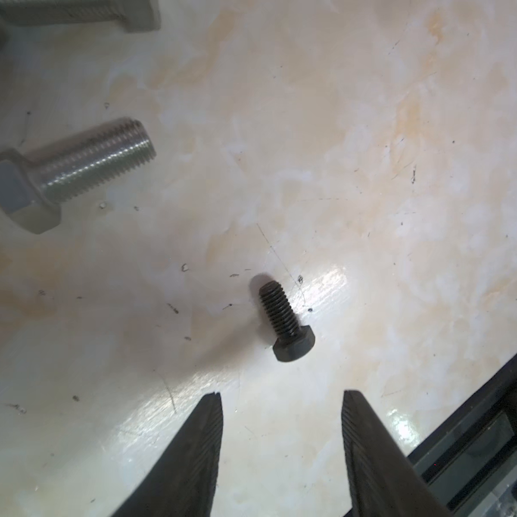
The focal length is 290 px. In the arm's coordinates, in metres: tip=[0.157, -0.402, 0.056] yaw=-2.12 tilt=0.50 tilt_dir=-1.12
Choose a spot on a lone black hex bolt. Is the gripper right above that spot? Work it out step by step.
Lone black hex bolt: pixel (287, 324)
Going straight down, the gripper lands at: (249, 357)
Gap right in the picture ≈ 0.016 m
Gap up in the picture ≈ 0.017 m
Picture right, in the arm's axes = (cos(yaw), sin(yaw)) = (cos(-2.12), sin(-2.12)) = (-0.522, -0.853)
Picture up, in the arm's axes = (-sin(yaw), cos(yaw)) = (0.853, -0.522)
Move = gap right × picture right + gap up × picture up = 0.016 × (-0.522, -0.853) + 0.017 × (0.853, -0.522) = (0.006, -0.023) m
New position = tip + move = (0.157, -0.402) + (0.006, -0.023) = (0.163, -0.425) m
Distance to move = √(0.006² + (-0.023)²) = 0.024 m
Lined up (within 0.02 m)? 0.024 ≥ 0.02, so no
